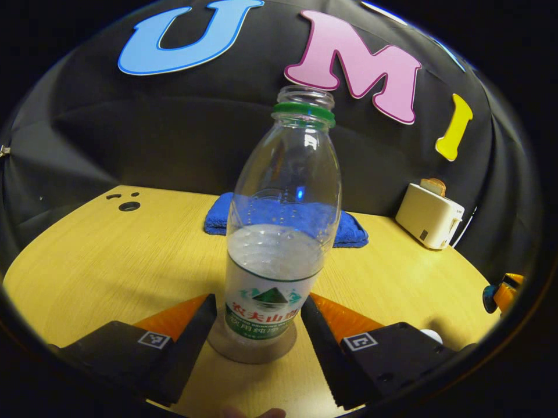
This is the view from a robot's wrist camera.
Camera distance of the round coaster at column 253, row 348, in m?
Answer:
0.133
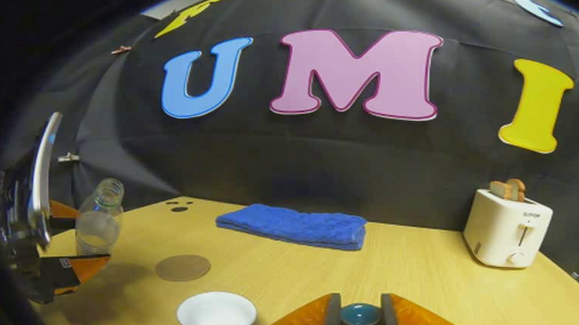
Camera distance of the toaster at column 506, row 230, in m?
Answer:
0.245
